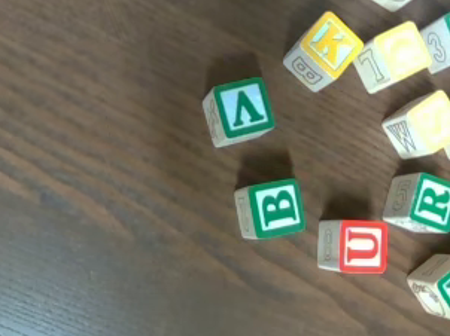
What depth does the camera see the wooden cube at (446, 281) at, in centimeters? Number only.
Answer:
29.1
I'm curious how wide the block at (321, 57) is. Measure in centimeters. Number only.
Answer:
4.0
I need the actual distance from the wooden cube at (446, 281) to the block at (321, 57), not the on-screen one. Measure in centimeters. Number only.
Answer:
15.4
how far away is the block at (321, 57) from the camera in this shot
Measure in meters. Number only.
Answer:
0.279
